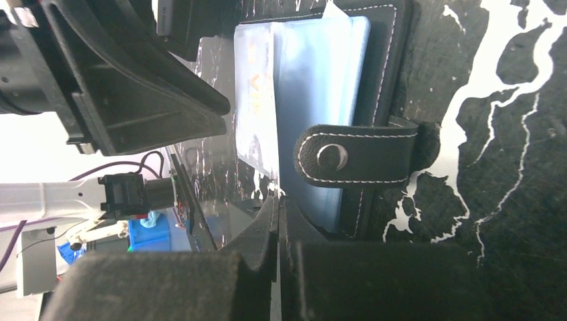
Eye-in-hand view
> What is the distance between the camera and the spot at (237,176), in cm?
about 28.2 centimeters
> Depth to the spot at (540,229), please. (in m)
about 0.075 meters
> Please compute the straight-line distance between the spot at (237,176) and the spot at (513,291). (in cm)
about 23.0 centimeters
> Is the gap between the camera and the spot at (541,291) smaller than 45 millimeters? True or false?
false
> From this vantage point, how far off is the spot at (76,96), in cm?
about 17.5 centimeters
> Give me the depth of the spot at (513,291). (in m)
about 0.082 meters
